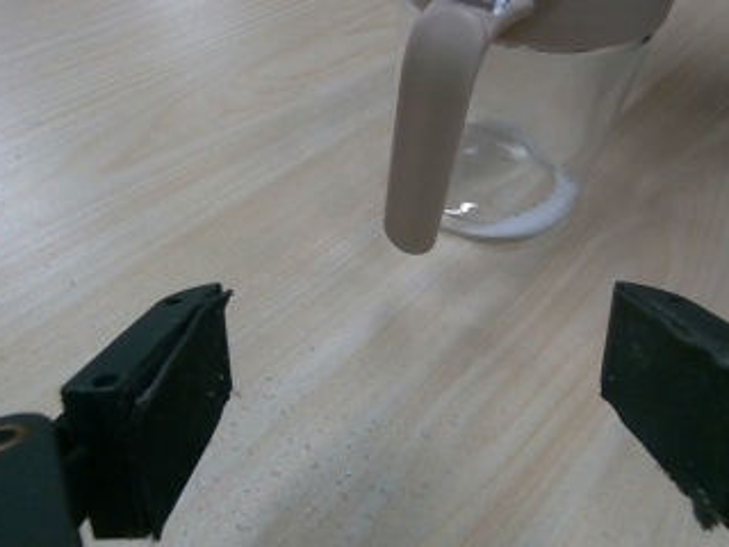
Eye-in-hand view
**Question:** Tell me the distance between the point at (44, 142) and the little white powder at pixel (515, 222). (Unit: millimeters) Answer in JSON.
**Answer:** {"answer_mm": 199}

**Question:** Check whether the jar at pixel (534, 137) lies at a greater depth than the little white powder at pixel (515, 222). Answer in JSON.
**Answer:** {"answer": false}

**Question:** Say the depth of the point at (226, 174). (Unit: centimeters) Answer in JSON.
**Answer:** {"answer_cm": 20.5}

